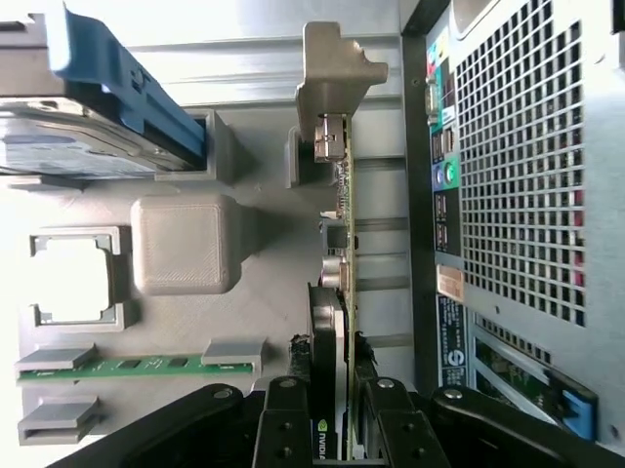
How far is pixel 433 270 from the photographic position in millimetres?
242

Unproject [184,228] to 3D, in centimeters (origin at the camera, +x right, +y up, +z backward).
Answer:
(-3.6, 0.3, -10.9)

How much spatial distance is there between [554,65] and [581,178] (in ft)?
0.131

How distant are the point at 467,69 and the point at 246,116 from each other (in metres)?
0.134

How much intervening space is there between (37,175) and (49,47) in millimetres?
146

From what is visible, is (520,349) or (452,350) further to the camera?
(452,350)

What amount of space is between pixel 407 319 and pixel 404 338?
1.3 cm

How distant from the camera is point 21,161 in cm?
16.8

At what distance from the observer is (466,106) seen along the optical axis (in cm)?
19.0

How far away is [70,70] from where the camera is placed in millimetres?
88

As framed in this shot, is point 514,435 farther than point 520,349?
No

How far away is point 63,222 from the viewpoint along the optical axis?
243mm

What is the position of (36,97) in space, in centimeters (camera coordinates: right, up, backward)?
(-6.9, 3.5, -9.6)

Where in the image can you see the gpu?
(341, 245)

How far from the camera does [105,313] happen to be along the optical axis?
23.6 centimetres

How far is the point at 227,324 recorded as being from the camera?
0.253 m

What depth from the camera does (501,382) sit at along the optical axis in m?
0.197

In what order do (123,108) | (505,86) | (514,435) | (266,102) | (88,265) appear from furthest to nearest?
(266,102) > (88,265) > (505,86) > (123,108) > (514,435)
